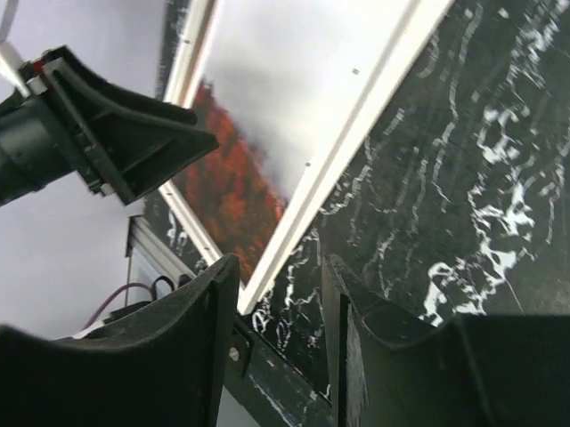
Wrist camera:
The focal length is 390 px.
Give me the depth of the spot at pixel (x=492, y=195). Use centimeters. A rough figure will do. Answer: Roughly 30 cm.
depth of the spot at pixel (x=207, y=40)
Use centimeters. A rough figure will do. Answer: Roughly 56 cm.
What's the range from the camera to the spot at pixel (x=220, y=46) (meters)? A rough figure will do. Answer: Roughly 0.53 m.
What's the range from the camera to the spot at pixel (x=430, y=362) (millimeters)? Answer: Roughly 39 mm.
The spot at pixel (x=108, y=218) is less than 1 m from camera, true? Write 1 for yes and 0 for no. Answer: 1
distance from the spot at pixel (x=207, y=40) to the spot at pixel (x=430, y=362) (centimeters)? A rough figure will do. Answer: Roughly 59 cm.
